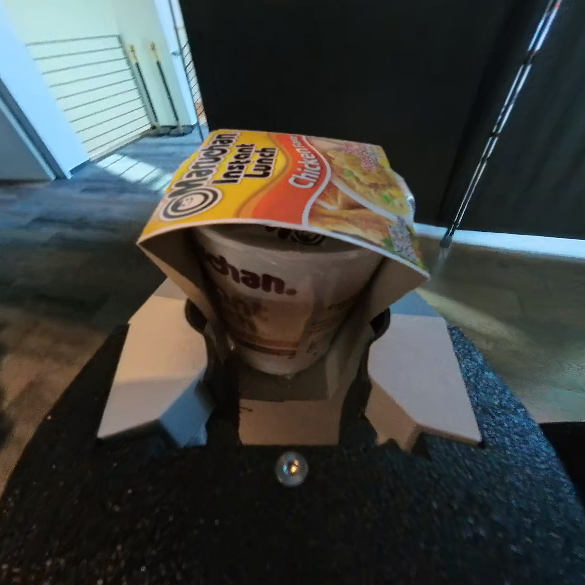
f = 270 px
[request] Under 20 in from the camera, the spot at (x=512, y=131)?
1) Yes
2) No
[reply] 2
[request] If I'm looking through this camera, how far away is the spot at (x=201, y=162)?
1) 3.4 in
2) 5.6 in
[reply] 1
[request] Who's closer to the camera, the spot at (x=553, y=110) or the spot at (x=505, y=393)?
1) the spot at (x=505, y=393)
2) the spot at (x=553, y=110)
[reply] 1
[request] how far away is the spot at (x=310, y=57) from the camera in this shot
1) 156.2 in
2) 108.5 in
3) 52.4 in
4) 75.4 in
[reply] 3
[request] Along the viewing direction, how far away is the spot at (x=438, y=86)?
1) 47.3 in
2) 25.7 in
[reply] 1
